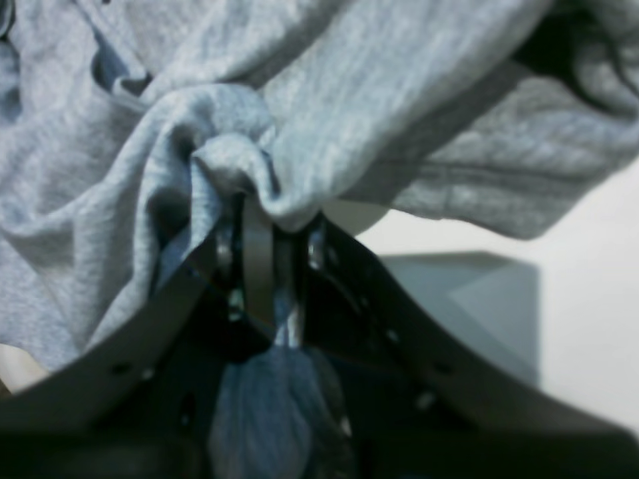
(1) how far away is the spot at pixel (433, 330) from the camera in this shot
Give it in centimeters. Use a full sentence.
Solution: The spot at pixel (433, 330) lies at roughly 6.7 centimeters from the camera.
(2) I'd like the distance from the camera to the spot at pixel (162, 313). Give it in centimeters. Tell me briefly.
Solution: The depth at the spot at pixel (162, 313) is 7.0 centimeters.
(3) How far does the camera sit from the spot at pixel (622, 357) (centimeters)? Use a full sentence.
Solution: From the look of it, the spot at pixel (622, 357) is 7.8 centimeters from the camera.
